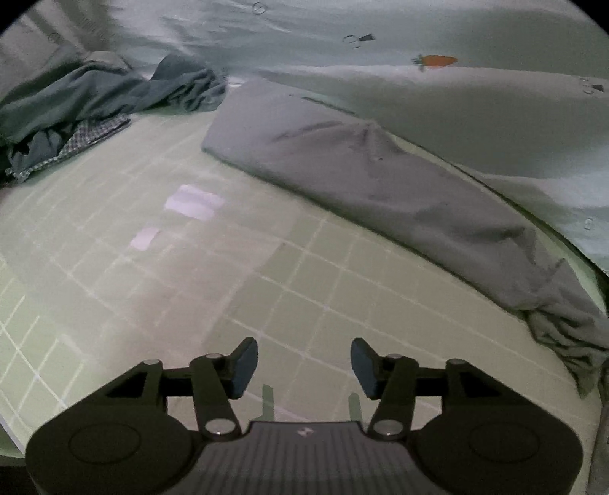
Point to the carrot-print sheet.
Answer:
(380, 23)

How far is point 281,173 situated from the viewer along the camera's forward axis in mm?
322

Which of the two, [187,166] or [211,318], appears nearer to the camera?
[211,318]

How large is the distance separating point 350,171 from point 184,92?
0.305 meters

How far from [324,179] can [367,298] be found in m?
0.167

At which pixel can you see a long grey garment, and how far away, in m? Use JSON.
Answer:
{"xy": [388, 190], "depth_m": 0.355}

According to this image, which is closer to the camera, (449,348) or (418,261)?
(449,348)

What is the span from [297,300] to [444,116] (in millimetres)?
403

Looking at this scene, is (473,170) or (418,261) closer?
(418,261)

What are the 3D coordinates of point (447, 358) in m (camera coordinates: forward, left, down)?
(0.236, -0.136, 0.075)

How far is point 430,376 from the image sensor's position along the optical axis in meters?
0.086

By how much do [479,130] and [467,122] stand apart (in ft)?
0.081

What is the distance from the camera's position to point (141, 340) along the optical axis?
198 millimetres

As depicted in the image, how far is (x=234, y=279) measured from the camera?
0.243m

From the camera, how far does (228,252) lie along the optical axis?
257mm

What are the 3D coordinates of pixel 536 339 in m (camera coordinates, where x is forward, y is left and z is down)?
(0.264, -0.294, 0.078)

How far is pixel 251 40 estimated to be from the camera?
15.81 inches

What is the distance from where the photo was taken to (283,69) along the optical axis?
441mm

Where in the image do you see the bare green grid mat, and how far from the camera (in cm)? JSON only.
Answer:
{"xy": [160, 289], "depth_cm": 22.4}

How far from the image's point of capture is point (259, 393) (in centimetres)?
19.5
